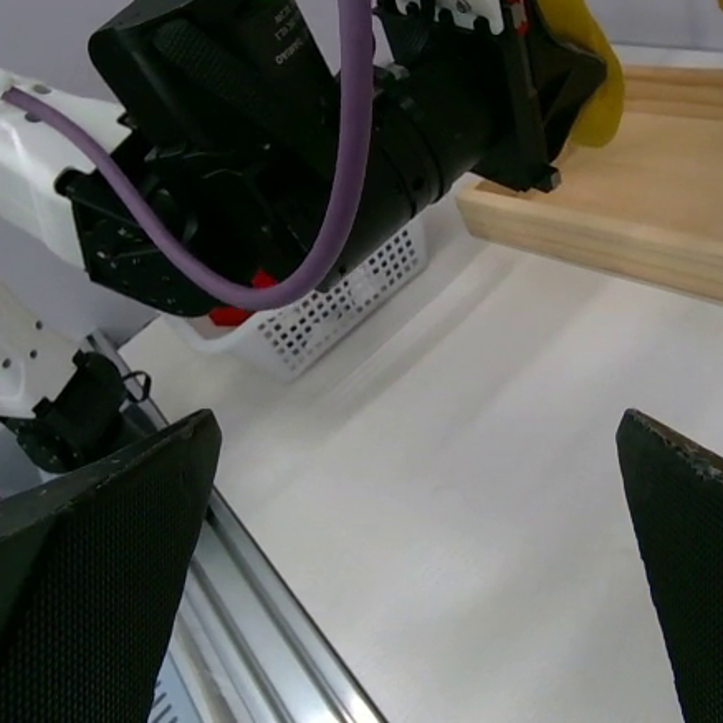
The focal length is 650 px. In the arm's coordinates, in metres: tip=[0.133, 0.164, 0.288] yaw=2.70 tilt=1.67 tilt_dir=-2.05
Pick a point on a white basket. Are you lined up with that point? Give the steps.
White basket: pixel (283, 341)
Spot straight below the gripper: below the image
Error right in the image ≈ -0.213 m
Error up in the image ≈ 0.306 m
Image right, in the arm's axes = (cos(yaw), sin(yaw)) = (cos(2.70), sin(2.70)) = (-0.904, 0.427)
Image up, in the arm's axes = (-sin(yaw), cos(yaw)) = (-0.427, -0.904)
Move = error right × image right + error up × image up = -0.213 × (-0.904, 0.427) + 0.306 × (-0.427, -0.904) = (0.062, -0.368) m
New position = tip + move = (0.133, 0.164) + (0.062, -0.368) = (0.195, -0.204) m
Length of the move = √(0.062² + (-0.368)²) = 0.373 m
Lined up (within 0.02 m)? 0.373 ≥ 0.02, so no
